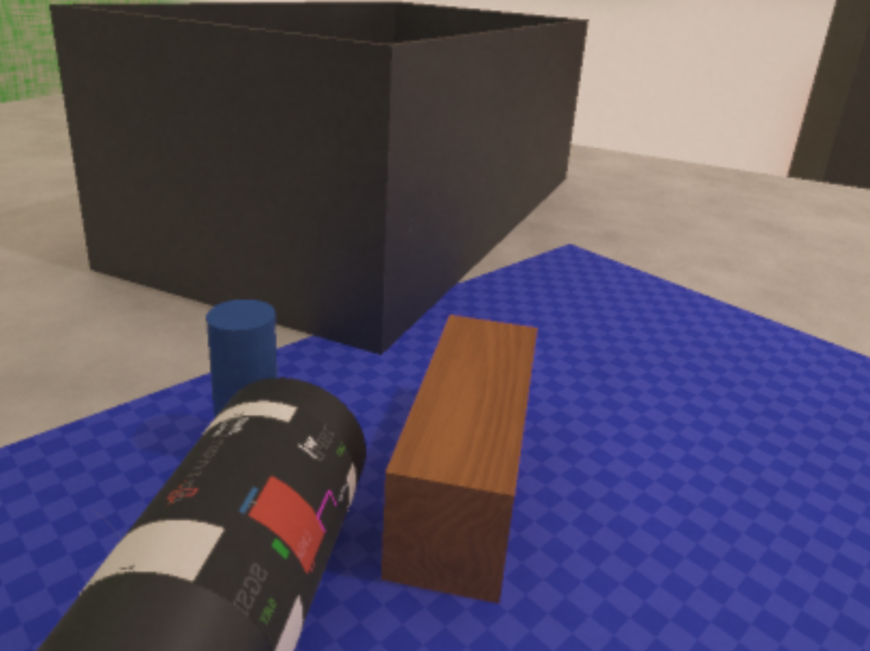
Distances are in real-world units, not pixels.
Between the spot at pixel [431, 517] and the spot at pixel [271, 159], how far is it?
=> 7.9 inches
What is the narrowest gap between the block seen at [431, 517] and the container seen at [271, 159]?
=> 1.9 inches
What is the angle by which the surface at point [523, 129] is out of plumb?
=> 0°
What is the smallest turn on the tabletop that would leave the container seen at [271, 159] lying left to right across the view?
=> 66°
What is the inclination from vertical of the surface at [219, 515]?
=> 81°
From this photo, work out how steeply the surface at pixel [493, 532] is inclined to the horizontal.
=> 90°
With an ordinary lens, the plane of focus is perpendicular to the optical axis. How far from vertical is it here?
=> 29°
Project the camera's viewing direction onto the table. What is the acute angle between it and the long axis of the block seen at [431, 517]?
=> 10°
